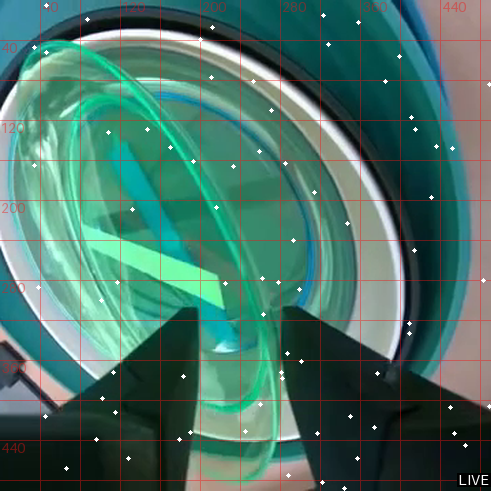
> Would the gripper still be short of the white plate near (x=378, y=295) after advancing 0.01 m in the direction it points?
yes
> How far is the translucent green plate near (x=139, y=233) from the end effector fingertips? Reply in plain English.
Distance is 0.077 m.
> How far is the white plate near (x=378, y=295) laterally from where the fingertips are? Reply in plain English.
That's 0.045 m to the right.
